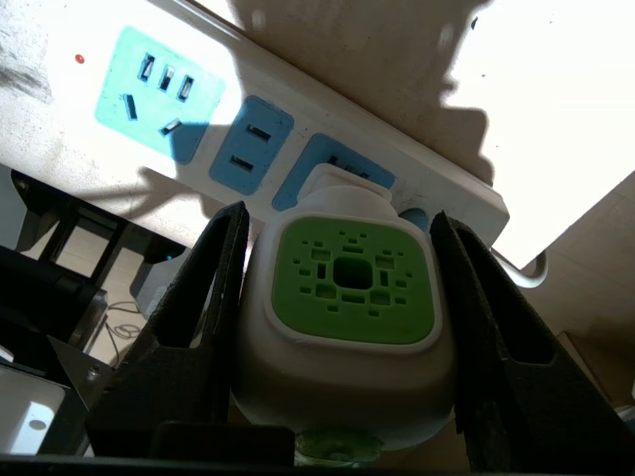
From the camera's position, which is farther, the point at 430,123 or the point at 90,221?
the point at 90,221

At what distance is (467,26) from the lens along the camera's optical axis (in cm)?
16.2

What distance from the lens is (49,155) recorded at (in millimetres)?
193

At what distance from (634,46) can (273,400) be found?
0.187 meters

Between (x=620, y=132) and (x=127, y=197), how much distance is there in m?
0.226

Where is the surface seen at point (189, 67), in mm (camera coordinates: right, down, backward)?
(-46, -61, -153)

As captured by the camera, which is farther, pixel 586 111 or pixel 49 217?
pixel 49 217

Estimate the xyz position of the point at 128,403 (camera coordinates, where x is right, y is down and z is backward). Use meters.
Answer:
(-0.029, 0.025, -0.064)

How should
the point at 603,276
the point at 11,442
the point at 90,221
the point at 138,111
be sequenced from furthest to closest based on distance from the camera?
the point at 603,276
the point at 90,221
the point at 11,442
the point at 138,111

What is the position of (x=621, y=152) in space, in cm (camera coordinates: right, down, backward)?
(13.1, -3.7, -18.8)

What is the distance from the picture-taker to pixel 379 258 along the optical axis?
0.300 feet

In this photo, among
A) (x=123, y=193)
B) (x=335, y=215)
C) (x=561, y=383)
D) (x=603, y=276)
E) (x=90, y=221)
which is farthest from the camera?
(x=603, y=276)

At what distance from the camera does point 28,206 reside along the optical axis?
2.723ft

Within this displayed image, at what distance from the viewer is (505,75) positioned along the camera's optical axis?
0.563 feet

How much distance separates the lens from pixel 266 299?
0.083 m

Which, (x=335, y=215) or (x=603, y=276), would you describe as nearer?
(x=335, y=215)

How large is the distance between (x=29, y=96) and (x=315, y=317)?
17.1cm

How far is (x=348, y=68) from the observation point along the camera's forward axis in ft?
0.560

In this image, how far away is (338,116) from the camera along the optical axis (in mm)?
162

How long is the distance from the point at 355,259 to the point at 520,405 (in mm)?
40

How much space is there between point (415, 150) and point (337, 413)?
0.123 meters

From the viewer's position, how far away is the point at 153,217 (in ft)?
0.725

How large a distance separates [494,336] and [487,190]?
121mm
